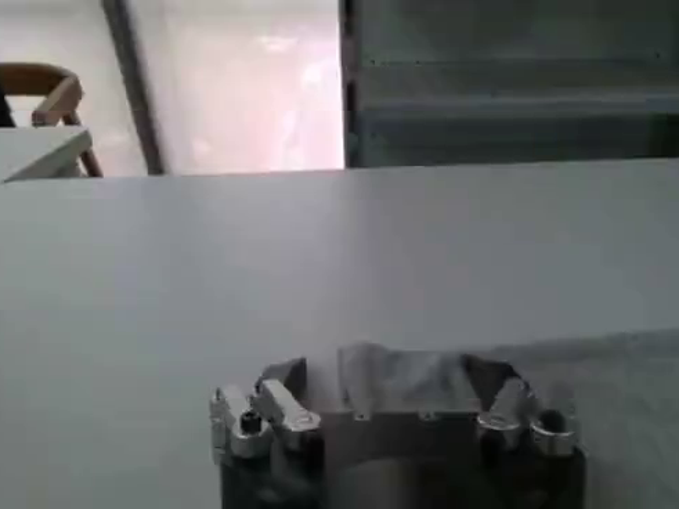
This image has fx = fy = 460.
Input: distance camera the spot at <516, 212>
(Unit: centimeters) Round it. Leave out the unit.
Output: 37
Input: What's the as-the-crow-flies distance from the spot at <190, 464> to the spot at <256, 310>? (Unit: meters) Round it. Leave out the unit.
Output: 0.10
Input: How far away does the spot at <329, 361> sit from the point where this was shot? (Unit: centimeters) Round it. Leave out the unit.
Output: 23
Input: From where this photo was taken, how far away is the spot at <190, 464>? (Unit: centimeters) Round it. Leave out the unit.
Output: 19
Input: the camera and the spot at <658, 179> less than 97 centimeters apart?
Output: Yes
